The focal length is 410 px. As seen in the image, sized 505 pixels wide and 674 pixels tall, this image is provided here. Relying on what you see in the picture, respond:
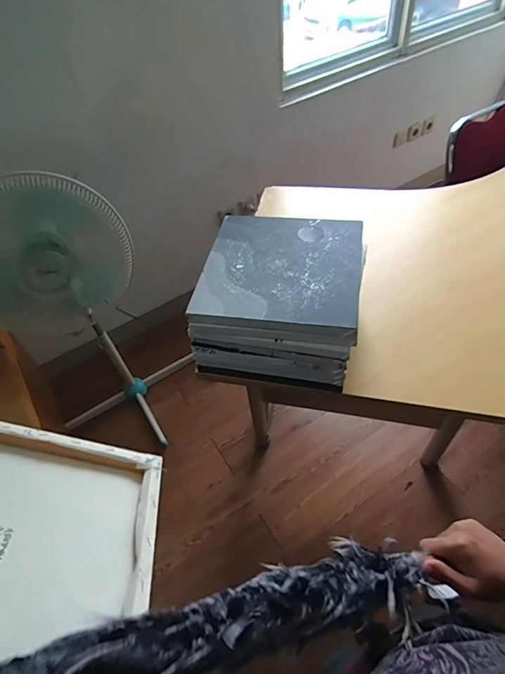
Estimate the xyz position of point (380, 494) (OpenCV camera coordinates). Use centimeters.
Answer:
(44.8, 55.5, 142.4)

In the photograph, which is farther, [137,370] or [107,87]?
[137,370]

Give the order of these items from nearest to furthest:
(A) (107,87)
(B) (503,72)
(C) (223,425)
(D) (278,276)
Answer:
1. (D) (278,276)
2. (A) (107,87)
3. (C) (223,425)
4. (B) (503,72)

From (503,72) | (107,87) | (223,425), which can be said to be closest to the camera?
(107,87)

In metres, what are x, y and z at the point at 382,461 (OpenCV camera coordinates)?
(0.467, 0.447, 1.460)

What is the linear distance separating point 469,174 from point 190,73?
1.007m

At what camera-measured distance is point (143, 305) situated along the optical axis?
1.699 m

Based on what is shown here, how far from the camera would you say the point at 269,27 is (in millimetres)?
1376

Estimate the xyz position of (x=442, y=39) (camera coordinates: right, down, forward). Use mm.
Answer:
(869, -1357, 1852)

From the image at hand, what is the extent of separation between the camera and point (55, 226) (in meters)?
1.165

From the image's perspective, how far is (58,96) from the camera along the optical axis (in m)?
1.273

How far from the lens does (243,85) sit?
1.477m

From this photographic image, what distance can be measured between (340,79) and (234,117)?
20.37 inches

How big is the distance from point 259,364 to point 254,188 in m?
1.166

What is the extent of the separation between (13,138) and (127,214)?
1.436 feet

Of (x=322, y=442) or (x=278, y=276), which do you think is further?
(x=322, y=442)

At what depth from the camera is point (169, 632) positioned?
1.090 ft

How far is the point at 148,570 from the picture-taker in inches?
16.03

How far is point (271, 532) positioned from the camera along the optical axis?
4.450 feet

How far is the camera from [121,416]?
5.396 ft

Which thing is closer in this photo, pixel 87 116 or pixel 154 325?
pixel 87 116

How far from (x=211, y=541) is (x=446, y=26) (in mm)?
2396

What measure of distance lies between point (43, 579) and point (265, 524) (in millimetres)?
1085
